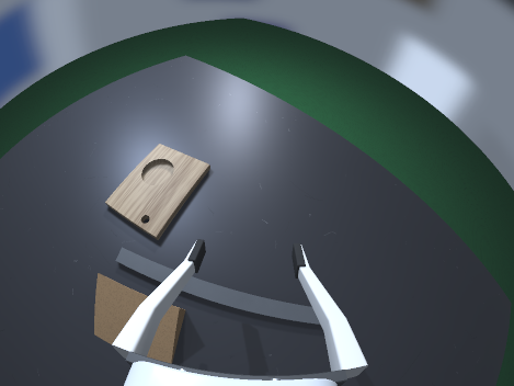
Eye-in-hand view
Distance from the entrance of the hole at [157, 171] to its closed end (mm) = 7
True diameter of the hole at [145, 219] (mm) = 11
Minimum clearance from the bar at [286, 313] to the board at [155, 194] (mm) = 25
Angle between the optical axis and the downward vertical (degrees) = 36
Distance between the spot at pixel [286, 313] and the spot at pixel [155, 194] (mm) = 198
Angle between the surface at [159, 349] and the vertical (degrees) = 67
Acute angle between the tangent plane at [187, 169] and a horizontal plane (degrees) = 0
